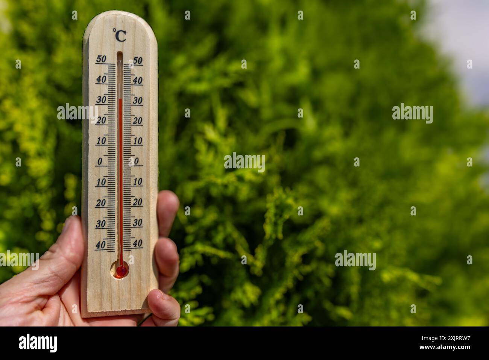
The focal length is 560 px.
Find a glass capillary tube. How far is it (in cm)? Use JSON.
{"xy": [120, 167], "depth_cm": 32.9}
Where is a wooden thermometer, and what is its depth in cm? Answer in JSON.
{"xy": [120, 165], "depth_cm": 32.9}
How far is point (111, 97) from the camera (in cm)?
32.7
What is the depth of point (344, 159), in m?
0.43
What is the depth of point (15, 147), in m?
0.40
